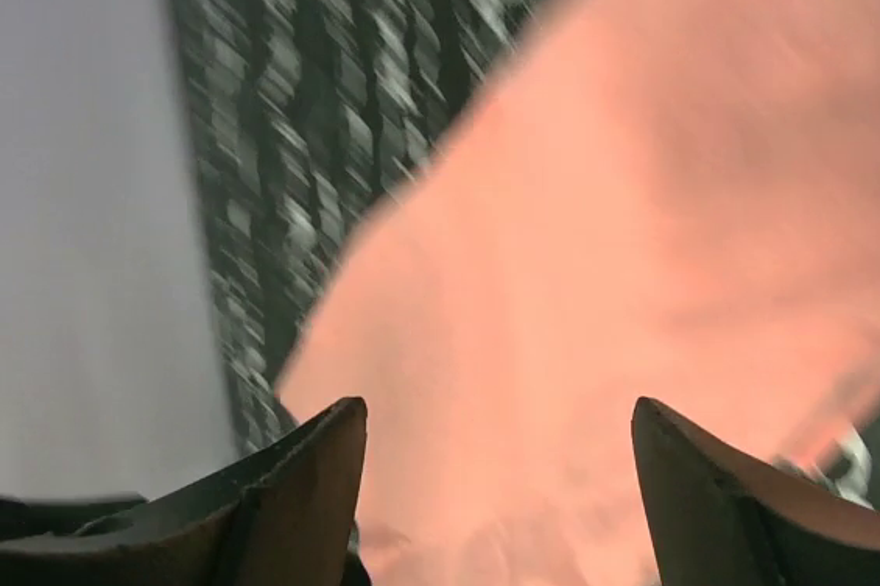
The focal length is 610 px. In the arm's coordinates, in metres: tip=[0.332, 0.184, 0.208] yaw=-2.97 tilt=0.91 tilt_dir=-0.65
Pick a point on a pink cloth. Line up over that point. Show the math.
Pink cloth: pixel (714, 198)
Where the gripper would land: (772, 289)
Error right in the image ≈ -0.031 m
Error up in the image ≈ 0.042 m
Image right, in the arm's axes = (cos(yaw), sin(yaw)) = (cos(-2.97), sin(-2.97)) = (-0.985, -0.171)
Image up, in the arm's axes = (-sin(yaw), cos(yaw)) = (0.171, -0.985)
Move = error right × image right + error up × image up = -0.031 × (-0.985, -0.171) + 0.042 × (0.171, -0.985) = (0.038, -0.036) m
Target = tip + move = (0.332, 0.184) + (0.038, -0.036) = (0.370, 0.148) m
Length of the move = √(0.038² + (-0.036)²) = 0.052 m
Lined up to begin with (within 0.02 m)? 0.052 ≥ 0.02, so no
